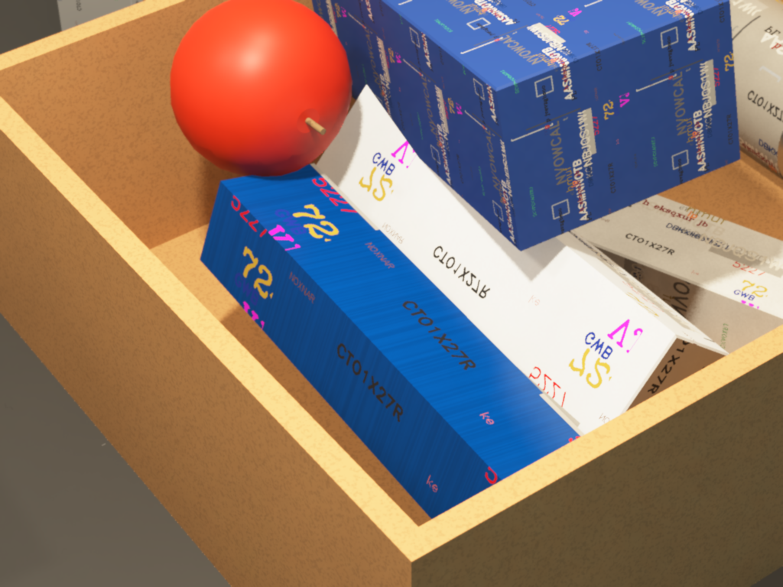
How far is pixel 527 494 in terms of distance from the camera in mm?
549

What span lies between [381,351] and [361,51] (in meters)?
0.146

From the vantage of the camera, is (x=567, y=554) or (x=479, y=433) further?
(x=479, y=433)

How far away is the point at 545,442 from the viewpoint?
63.6cm

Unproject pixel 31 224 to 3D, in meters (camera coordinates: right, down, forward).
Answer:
(-0.136, -0.026, 0.702)

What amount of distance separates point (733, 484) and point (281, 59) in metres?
0.226

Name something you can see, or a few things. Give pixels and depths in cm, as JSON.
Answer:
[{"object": "box", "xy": [378, 338], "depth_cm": 65.6}]

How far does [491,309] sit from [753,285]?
4.73 inches

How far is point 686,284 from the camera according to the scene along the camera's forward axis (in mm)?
745

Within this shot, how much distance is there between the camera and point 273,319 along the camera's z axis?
0.698m

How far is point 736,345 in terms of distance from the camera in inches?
29.48

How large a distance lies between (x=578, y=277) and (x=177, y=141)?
0.687 feet

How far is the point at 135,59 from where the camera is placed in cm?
75.2

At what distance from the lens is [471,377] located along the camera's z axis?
0.653m

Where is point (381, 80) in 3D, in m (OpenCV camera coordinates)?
(-0.004, -0.083, 0.730)

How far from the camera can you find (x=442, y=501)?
640mm

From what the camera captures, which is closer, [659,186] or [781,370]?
[781,370]

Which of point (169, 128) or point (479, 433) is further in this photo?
point (169, 128)
